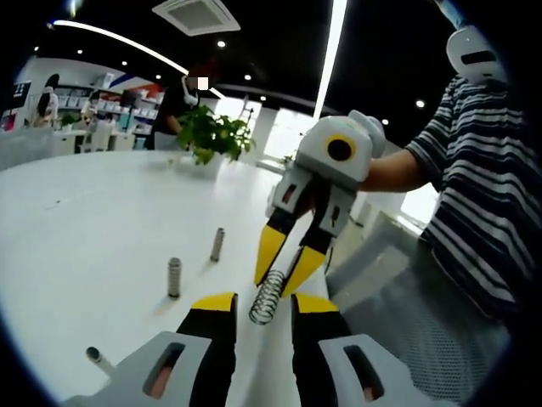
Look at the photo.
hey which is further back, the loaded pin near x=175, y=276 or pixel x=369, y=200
Seen from the camera, of the loaded pin near x=175, y=276 and pixel x=369, y=200 the further one is pixel x=369, y=200.
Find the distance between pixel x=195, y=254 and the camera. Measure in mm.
By my estimate, pixel x=195, y=254 is 269mm from the camera.
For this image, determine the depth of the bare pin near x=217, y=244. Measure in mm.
The bare pin near x=217, y=244 appears at a camera distance of 264mm.
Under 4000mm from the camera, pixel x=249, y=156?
no
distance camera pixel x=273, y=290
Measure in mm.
The camera sees pixel x=273, y=290 at a depth of 125mm.
